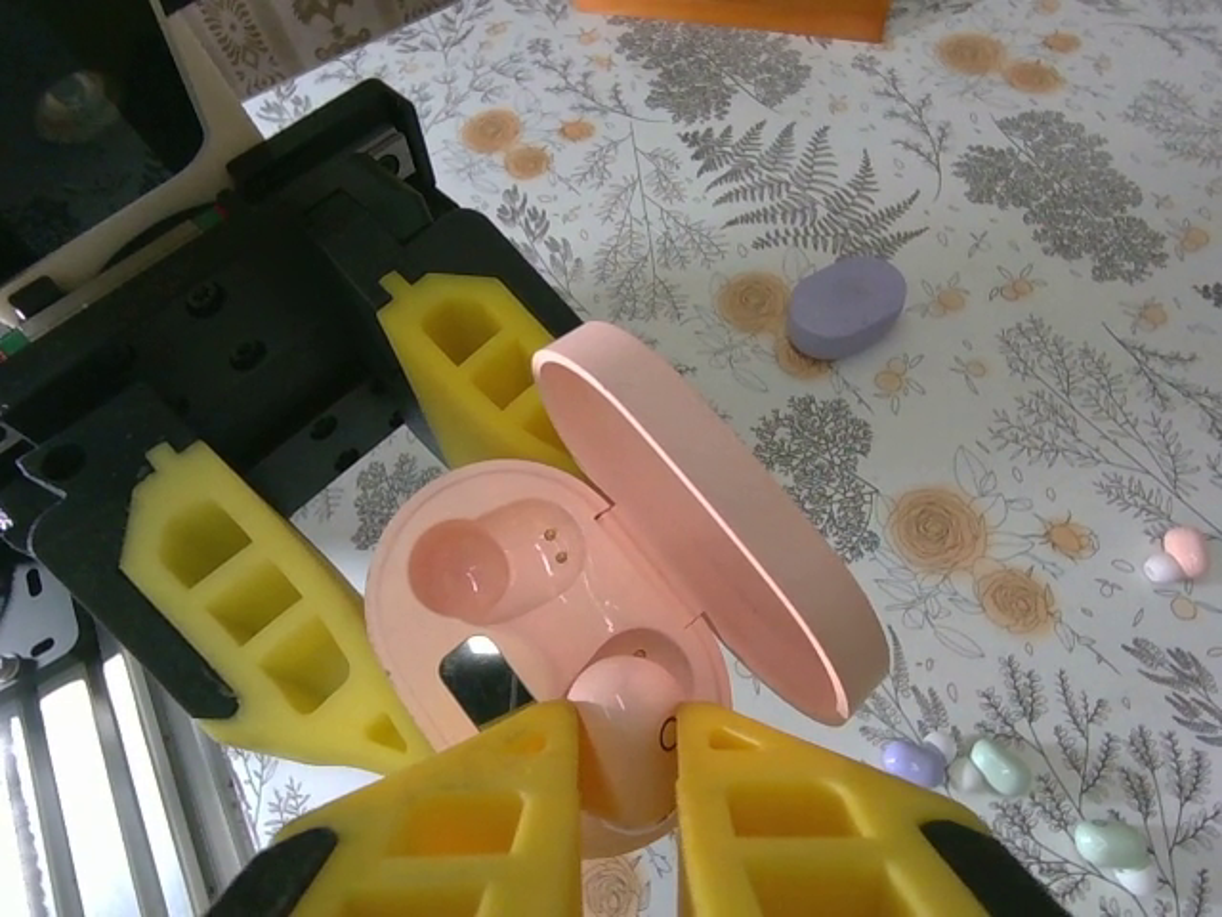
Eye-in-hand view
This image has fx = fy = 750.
Using depth, how far is the table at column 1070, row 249 from the pink bud at column 621, row 703?
Around 40.7 cm
Can I get the width of the lilac case?
Around 6.2 cm
Tell me the distance from the camera to the lilac case.
Around 35.4 cm
